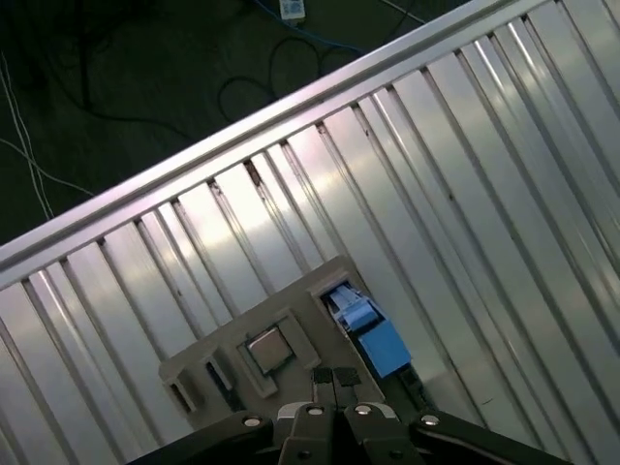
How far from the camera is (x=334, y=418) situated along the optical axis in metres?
0.11

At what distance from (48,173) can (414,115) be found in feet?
3.97

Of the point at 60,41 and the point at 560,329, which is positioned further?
the point at 60,41

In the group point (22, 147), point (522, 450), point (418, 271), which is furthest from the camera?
point (22, 147)

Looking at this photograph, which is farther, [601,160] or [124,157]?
[124,157]

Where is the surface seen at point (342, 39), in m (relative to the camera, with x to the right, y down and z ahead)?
(0.112, -0.640, 1.237)

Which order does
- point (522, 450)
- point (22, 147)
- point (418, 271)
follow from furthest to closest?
point (22, 147), point (418, 271), point (522, 450)

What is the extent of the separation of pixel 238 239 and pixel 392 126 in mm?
189

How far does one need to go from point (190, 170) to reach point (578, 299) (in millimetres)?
410

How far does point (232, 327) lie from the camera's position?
36.1 centimetres

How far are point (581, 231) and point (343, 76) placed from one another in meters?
0.29

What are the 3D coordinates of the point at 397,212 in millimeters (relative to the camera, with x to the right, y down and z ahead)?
(89, -24, 379)

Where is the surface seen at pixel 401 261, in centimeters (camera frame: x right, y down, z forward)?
(9.2, 2.4, 37.8)

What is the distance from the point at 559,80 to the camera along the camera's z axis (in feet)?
1.29

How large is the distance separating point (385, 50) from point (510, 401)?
1.216 feet

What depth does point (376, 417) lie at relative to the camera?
0.11 meters

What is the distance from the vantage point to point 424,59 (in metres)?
0.38

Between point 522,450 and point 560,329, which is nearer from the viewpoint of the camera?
point 522,450

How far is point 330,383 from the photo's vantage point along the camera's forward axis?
144mm

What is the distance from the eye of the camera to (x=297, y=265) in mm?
373

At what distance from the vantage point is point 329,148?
38.6 cm

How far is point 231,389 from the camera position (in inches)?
13.72

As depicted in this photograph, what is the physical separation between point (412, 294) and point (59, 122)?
4.122ft
